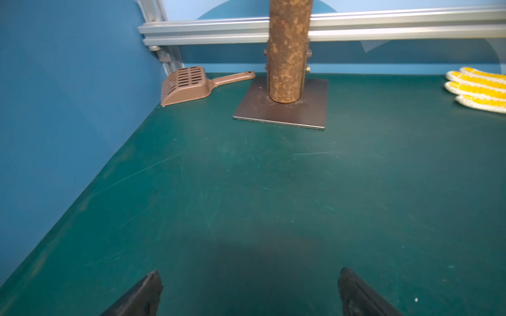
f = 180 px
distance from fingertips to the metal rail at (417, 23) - 40.7 cm
